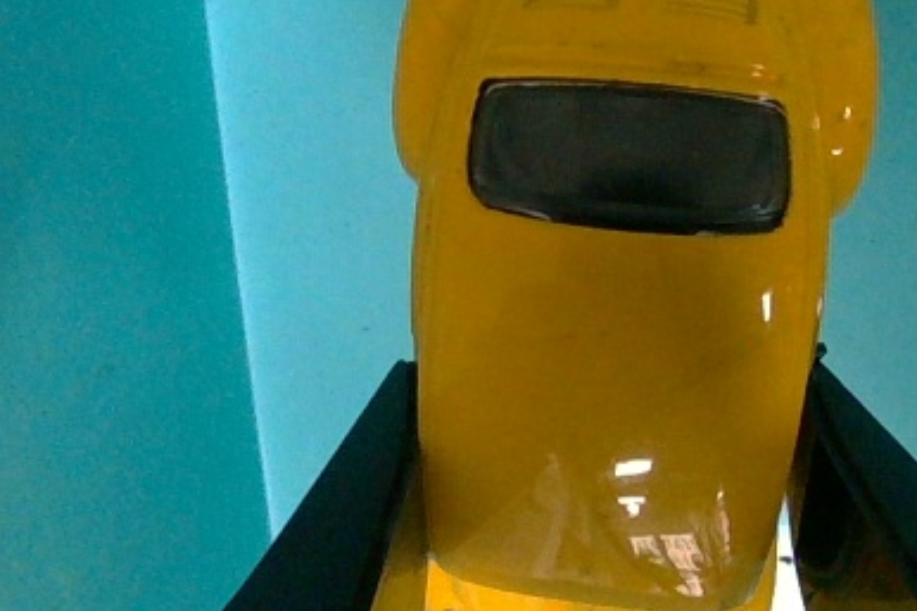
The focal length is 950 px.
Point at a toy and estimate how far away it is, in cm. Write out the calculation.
Position in the image: (635, 281)
Opposite edges: (415, 237), (825, 271)
Span in pixels = √((825 − 415)² + (271 − 237)²) = 411 px
Physical span ≈ 3.6 cm
Distance from the camera = focal length × physical span ÷ span in pixels = 950 × 3.6 ÷ 411 = 8.3 cm
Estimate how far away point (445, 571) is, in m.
0.086
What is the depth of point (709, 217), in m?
0.078
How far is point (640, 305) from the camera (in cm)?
7.9
